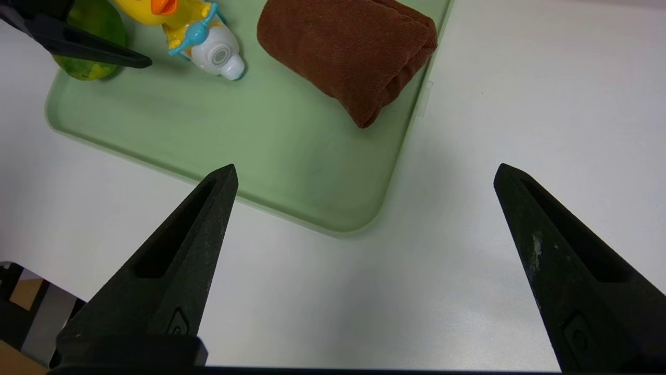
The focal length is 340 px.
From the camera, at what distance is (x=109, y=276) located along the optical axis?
31.7cm

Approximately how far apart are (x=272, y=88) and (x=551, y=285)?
0.272 metres

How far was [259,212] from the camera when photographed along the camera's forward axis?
28.9 cm

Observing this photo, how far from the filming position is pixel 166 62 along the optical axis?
339 mm

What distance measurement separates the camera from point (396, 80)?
0.242 m

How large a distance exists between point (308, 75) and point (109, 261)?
257mm

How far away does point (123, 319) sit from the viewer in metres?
0.063

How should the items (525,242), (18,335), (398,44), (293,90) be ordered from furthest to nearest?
(18,335)
(293,90)
(398,44)
(525,242)

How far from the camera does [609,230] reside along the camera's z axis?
0.223 metres

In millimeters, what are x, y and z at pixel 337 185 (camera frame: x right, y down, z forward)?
(1, -4, 273)

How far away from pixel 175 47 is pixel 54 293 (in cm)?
40.8

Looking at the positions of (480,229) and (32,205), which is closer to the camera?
(480,229)

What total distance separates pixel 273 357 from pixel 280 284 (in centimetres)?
5.7

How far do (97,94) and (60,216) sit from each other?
13.3cm

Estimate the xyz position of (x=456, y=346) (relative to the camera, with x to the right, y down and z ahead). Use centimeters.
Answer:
(8.4, 11.0, 23.4)

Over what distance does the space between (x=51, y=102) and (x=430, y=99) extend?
39.7 centimetres

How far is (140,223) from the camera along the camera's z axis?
0.318 m

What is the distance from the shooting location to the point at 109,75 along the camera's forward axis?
356 millimetres

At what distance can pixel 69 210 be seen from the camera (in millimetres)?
342

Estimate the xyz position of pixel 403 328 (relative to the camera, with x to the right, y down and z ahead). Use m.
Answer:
(0.049, 0.101, 0.245)

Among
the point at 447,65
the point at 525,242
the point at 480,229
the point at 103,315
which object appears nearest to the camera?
the point at 103,315

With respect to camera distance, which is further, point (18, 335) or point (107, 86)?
point (18, 335)

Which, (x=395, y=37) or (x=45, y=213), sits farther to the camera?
(x=45, y=213)
